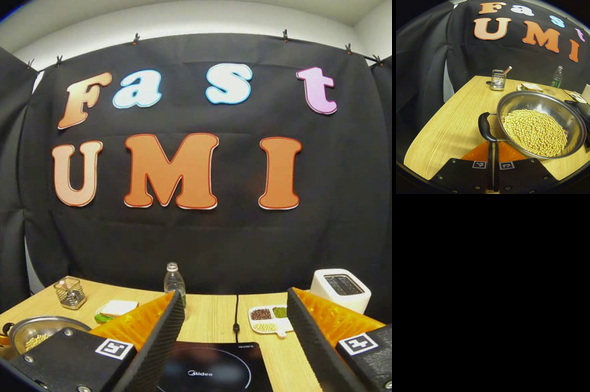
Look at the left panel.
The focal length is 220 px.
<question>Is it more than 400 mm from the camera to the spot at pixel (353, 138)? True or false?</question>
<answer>True.</answer>
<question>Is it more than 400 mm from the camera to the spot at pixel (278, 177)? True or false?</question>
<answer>True.</answer>
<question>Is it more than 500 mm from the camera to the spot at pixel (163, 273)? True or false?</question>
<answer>True.</answer>
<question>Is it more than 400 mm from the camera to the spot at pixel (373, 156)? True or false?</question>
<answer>True.</answer>
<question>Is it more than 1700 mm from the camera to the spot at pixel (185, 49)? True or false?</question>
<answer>False.</answer>
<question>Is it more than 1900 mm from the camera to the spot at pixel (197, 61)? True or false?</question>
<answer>False.</answer>
